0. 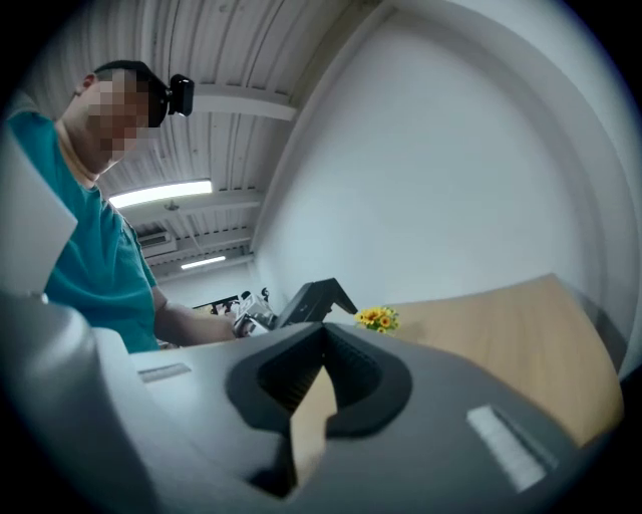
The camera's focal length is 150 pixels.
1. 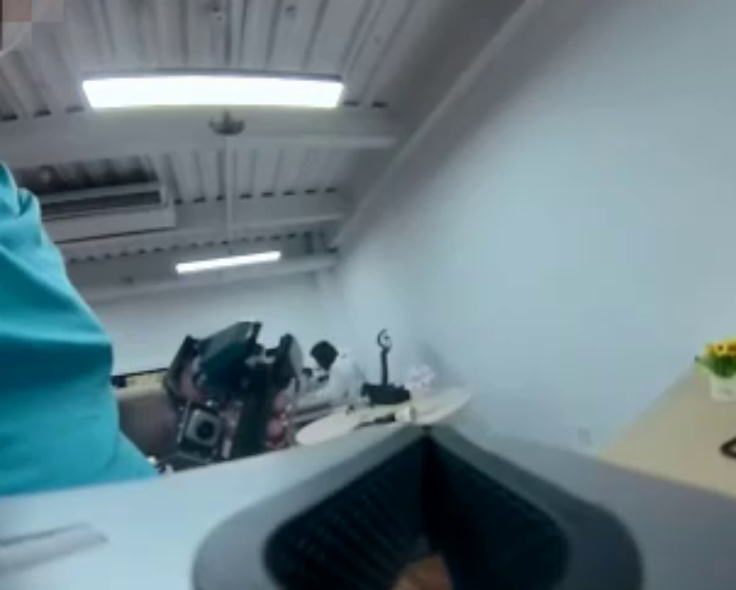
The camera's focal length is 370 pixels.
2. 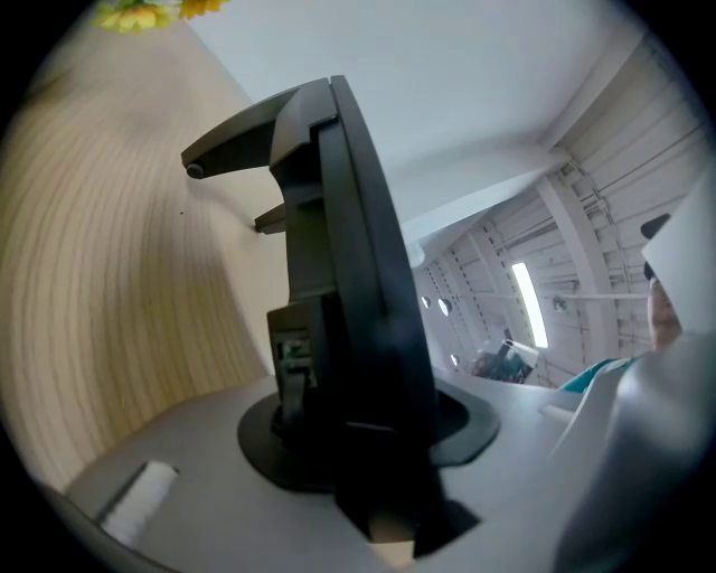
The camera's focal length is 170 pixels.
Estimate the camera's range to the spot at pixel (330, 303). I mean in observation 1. That's 16.9 feet.
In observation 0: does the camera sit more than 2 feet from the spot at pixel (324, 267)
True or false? True
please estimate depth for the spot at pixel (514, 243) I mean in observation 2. 5.8 feet from the camera.
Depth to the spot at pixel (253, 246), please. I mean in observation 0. 12.4 feet from the camera.
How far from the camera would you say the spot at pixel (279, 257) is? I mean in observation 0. It's 7.8 feet away.
